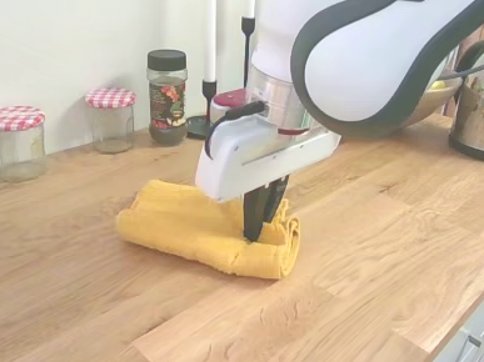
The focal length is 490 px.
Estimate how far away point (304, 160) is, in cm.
56.0
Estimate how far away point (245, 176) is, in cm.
49.0
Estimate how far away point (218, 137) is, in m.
0.453
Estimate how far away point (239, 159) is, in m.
0.468
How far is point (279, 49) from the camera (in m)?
0.445
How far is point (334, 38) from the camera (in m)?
0.328
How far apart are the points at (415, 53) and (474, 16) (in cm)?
3.8
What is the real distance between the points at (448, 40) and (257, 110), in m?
0.205
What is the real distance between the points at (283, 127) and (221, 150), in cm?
6.6
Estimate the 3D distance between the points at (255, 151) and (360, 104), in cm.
17.1
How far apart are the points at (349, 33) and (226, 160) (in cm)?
17.9
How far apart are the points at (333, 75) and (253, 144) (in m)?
0.155
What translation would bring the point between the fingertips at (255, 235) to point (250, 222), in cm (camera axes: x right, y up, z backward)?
-0.7, 1.8, 2.0
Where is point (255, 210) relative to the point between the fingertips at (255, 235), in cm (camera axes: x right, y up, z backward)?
-0.1, 3.5, 3.9
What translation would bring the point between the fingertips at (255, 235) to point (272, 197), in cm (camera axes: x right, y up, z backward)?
1.7, 5.0, 3.8
